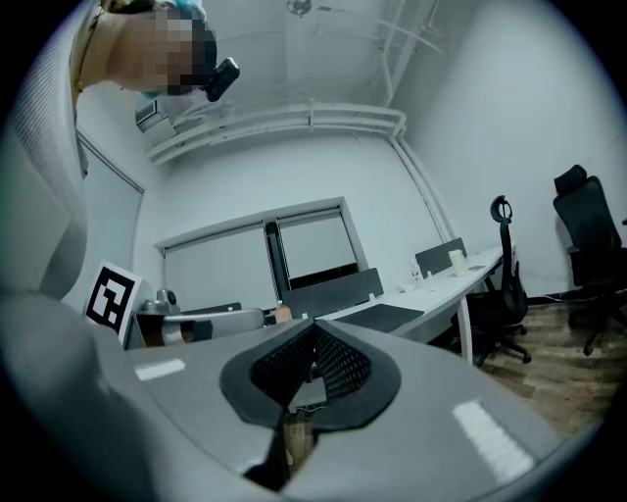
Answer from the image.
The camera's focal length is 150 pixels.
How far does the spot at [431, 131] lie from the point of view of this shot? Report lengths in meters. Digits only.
1.33
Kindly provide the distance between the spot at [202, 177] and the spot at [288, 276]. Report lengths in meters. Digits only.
1.53
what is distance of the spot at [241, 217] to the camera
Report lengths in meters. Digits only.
1.28
